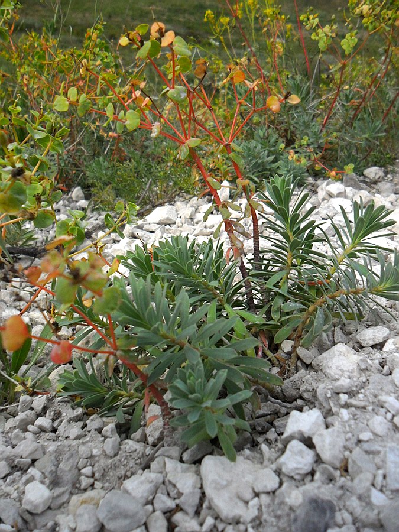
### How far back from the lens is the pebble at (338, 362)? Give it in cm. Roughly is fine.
Maybe 44 cm.

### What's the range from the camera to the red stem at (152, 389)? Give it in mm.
I'd say 421 mm.

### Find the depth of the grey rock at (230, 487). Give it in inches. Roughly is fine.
It's about 15 in away.

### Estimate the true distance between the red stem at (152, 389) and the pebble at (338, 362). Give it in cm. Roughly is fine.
Approximately 11 cm.

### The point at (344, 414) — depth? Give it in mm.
Maybe 403 mm.

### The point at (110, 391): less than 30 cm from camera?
No.

